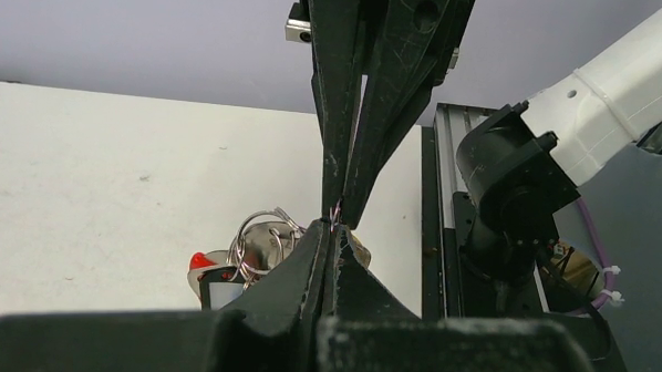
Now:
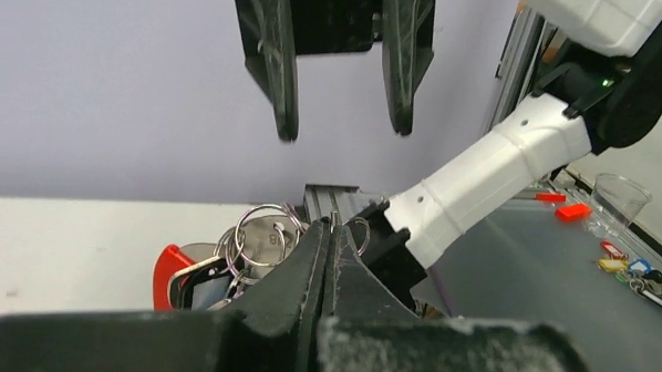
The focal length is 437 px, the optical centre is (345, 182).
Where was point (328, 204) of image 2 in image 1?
[459, 126]
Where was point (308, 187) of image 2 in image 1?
[440, 107]
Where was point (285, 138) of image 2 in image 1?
moved
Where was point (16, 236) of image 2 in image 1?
[156, 130]
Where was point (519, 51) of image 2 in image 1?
out of view
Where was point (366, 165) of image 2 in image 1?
[513, 84]
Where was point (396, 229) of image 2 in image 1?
[537, 135]
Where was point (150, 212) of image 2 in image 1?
[274, 119]
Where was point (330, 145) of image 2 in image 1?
[471, 58]
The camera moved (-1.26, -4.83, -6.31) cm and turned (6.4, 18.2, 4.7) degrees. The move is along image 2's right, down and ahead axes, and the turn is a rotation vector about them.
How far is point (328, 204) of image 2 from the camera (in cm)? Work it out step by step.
Same point in image 1: (459, 126)
Lens distortion: small
With the camera's turn undone = (459, 126) rotated by (-6.4, -18.2, -4.7) degrees = (315, 173)
Shift in y = 173 - 204 = -31 px
Pixels from centre = 173 - 182 = -9 px
Depth = (focal length × move down - pixels from centre × move ahead) / shift = (437 × (-4.83) - (-9) × (-6.31)) / (-31) = (-2110.71 - 56.79) / (-31) = -2167.5 / (-31) = 69.9 cm
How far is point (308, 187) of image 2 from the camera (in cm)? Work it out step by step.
Same point in image 1: (440, 107)
Lens distortion: small
With the camera's turn undone = (440, 107) rotated by (-6.4, -18.2, -4.7) degrees = (295, 156)
Shift in y = 156 - 187 = -31 px
Pixels from centre = 156 - 182 = -26 px
Depth = (focal length × move down - pixels from centre × move ahead) / shift = (437 × (-4.83) - (-26) × (-6.31)) / (-31) = (-2110.71 - 164.06) / (-31) = -2274.77 / (-31) = 73.4 cm
